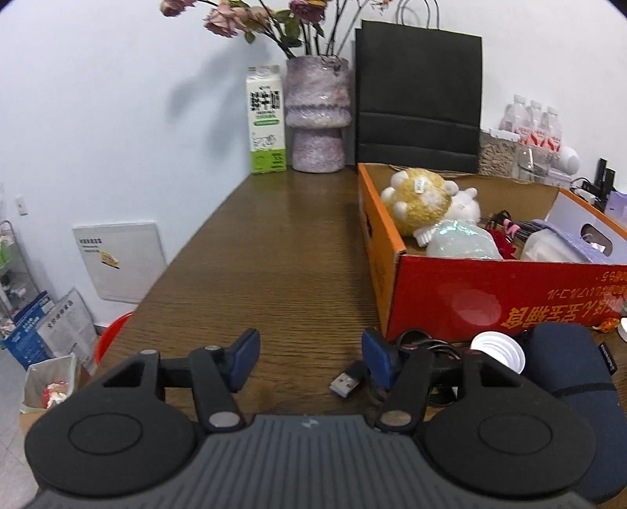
Of the point at (x=174, y=306) and the worktop at pixel (x=274, y=250), which is a longer way from the camera? Answer: the worktop at pixel (x=274, y=250)
From the camera, how far is the point at (x=363, y=367)? Answer: 172 mm
Is the separation between the point at (x=458, y=156) and the camera under 900 mm? Write 1 for yes and 0 for no. Answer: 1
Tell me the distance from the camera to the point at (x=336, y=315). Answer: 223 mm
Please report the distance between the lens and the point at (x=411, y=327). Answer: 179 mm
